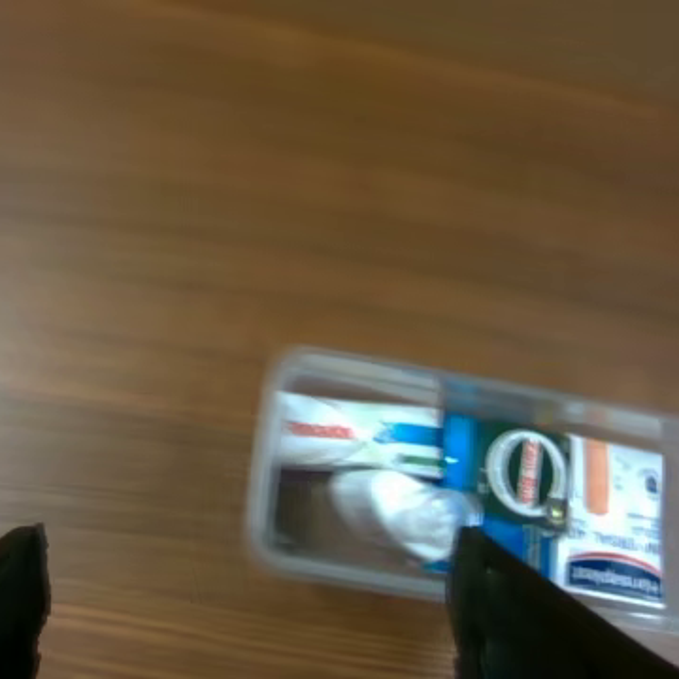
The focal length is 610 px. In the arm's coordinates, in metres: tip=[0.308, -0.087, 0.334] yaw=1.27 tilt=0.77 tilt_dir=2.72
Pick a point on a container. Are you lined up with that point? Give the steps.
Container: at (298, 536)
Where the gripper would land if lowered vertically: (192, 537)
Error right in the image ≈ 0.075 m
Error up in the image ≈ 0.001 m
Image right, in the arm's axes = (cos(yaw), sin(yaw)) = (cos(1.27), sin(1.27)) = (0.296, 0.955)
Image up, in the arm's axes = (-sin(yaw), cos(yaw)) = (-0.955, 0.296)
Move = error right · image right + error up · image up = 0.075 · (0.296, 0.955) + 0.001 · (-0.955, 0.296) = (0.021, 0.072) m
Target = tip + move = (0.308, -0.087) + (0.021, 0.072) = (0.329, -0.015) m
Length of the move = √(0.021² + 0.072²) = 0.075 m
Lined up (within 0.02 m)? 0.075 ≥ 0.02, so no
